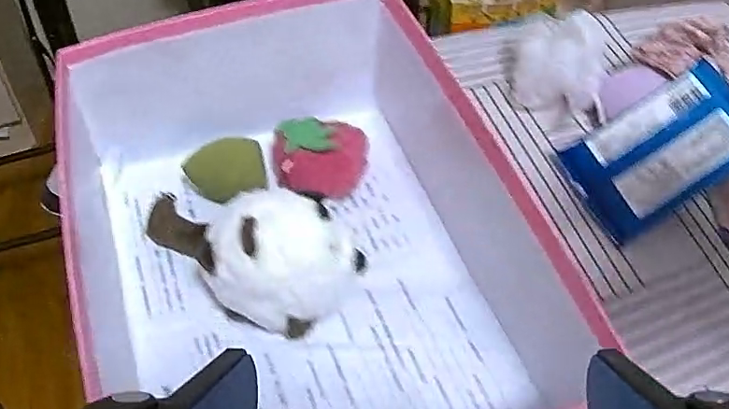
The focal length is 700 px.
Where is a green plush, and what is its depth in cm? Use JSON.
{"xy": [221, 170], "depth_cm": 40.0}
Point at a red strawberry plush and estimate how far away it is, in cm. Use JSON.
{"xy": [321, 158], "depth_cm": 40.4}
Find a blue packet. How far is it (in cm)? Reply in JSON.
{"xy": [670, 147], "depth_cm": 43.0}
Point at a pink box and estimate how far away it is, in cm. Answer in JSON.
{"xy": [483, 147], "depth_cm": 33.7}
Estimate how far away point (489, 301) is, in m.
0.38
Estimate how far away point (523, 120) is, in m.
0.49
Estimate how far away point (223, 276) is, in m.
0.34
